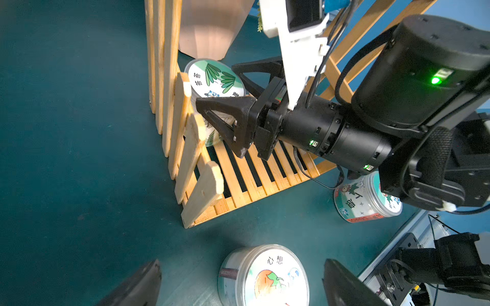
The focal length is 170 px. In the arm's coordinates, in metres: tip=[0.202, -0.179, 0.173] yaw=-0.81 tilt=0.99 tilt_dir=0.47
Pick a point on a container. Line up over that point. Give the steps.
Container: pixel (262, 276)
Spot straight below the gripper: (193, 260)
Offset right in the image ~ 0.060 m
Offset up in the image ~ -0.014 m
Image right, in the arm's axes = (cos(yaw), sin(yaw)) = (cos(-0.81), sin(-0.81)) = (0.689, -0.724)
Image up, in the arm's axes = (-sin(yaw), cos(yaw)) = (0.724, 0.689)
Move = offset right * image right + offset up * image up = 0.060 * (0.689, -0.724) + (-0.014) * (0.724, 0.689) = (0.031, -0.053) m
Goal = tip + move = (0.202, -0.179) + (0.031, -0.053) = (0.233, -0.232) m
Length of the move = sqrt(0.031**2 + (-0.053)**2) = 0.061 m
Already lined up (within 0.02 m)? 0.061 >= 0.02, so no
